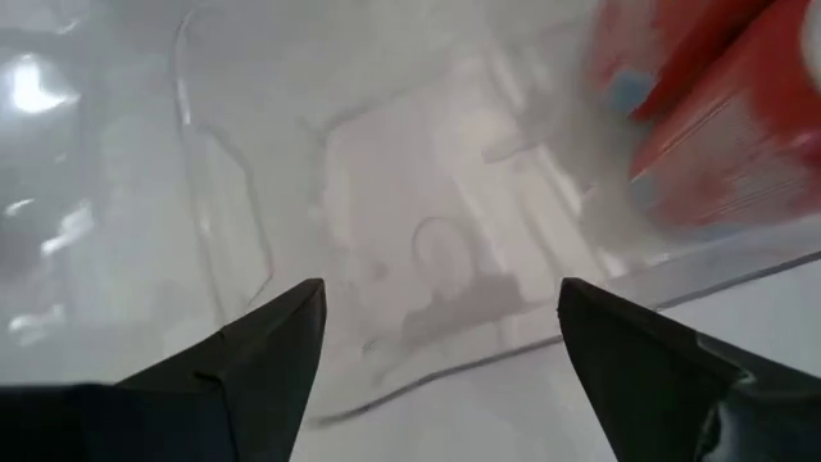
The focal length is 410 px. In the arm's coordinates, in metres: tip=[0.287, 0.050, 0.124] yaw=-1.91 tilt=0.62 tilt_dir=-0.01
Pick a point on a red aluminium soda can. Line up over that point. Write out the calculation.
Red aluminium soda can: pixel (725, 168)
Where the gripper would land: (480, 312)
Offset right in the picture ≈ 0.090 m
Offset up in the picture ≈ 0.046 m
Picture right, in the arm's axes = (cos(yaw), sin(yaw)) = (cos(-1.91), sin(-1.91)) = (-0.333, -0.943)
Picture up, in the arm's axes = (-sin(yaw), cos(yaw)) = (0.943, -0.333)
Move = offset right × picture right + offset up × picture up = 0.090 × (-0.333, -0.943) + 0.046 × (0.943, -0.333) = (0.013, -0.100) m
Target = tip + move = (0.287, 0.050) + (0.013, -0.100) = (0.300, -0.050) m
Distance to move = √(0.013² + (-0.100)²) = 0.101 m
Lined up before the move (within 0.02 m)? 0.101 ≥ 0.02, so no
